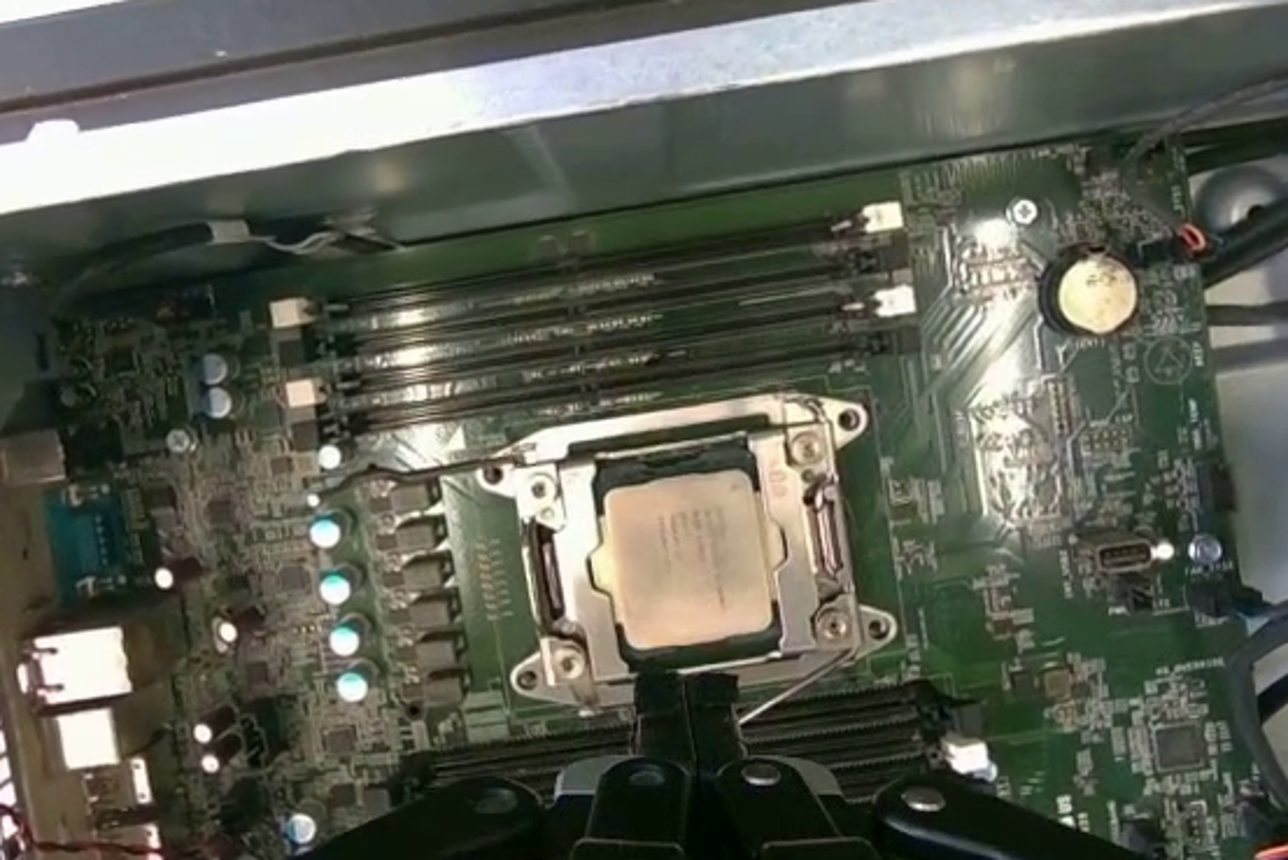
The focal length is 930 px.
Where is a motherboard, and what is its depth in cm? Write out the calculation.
Location: (858, 441)
Edges: (45, 531), (1226, 512)
Size in pixels = √((1226 − 45)² + (531 − 512)²) = 1181 px
Real size ≈ 30.4 cm
Distance = focal length × real size / size in pixels = 930 × 30.4 / 1181 = 23.9 cm
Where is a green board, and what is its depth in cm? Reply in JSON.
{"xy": [1025, 446], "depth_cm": 24.1}
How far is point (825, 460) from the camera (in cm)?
23.7
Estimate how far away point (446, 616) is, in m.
0.240
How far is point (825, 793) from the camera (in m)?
0.111
